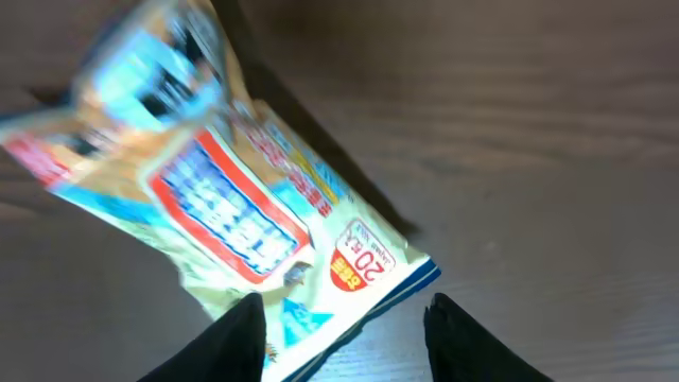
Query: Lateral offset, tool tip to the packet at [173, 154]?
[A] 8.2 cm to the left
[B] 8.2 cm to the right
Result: A
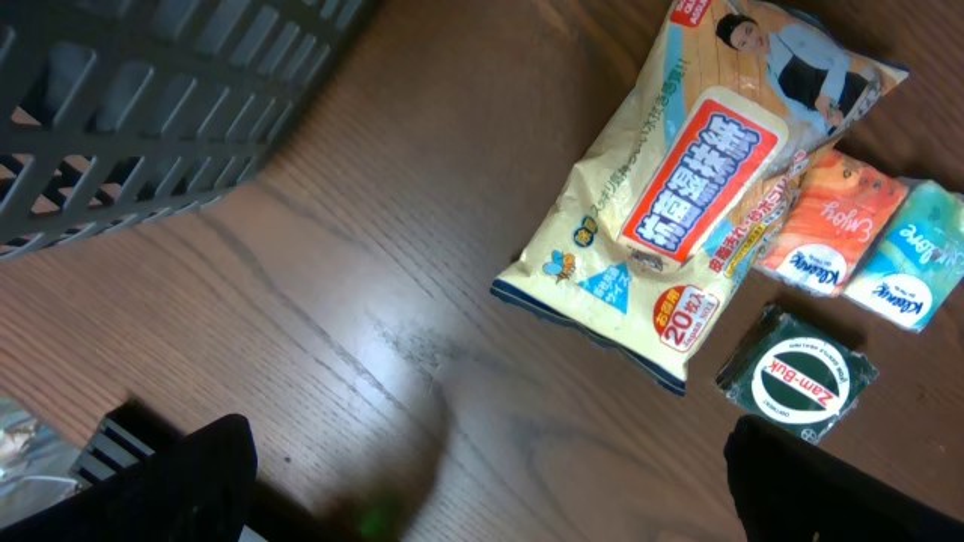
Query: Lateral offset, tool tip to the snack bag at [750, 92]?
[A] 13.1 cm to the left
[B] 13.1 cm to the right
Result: B
